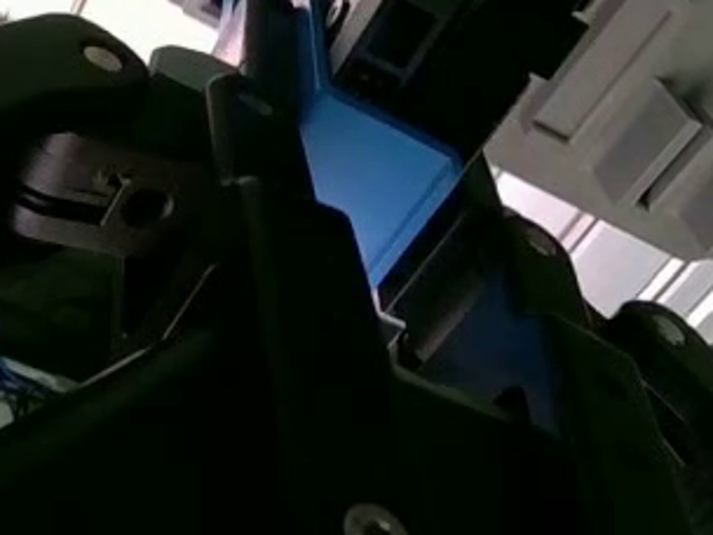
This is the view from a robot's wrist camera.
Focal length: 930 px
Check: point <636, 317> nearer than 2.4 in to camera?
No.
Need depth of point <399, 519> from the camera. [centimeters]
7.0 cm.
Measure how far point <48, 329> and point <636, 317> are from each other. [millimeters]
1325 mm.
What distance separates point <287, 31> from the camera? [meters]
0.139 m.
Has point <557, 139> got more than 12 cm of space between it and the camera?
Yes.
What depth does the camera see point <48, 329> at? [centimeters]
135.3 cm.
